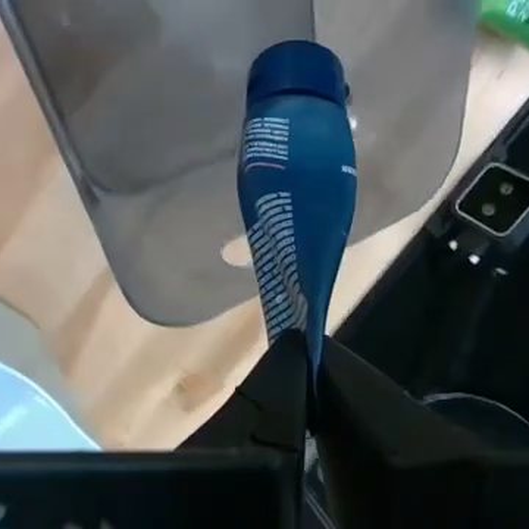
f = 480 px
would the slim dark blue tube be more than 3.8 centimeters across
No.
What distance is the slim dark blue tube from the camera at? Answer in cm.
Roughly 11.1 centimeters from the viewpoint.
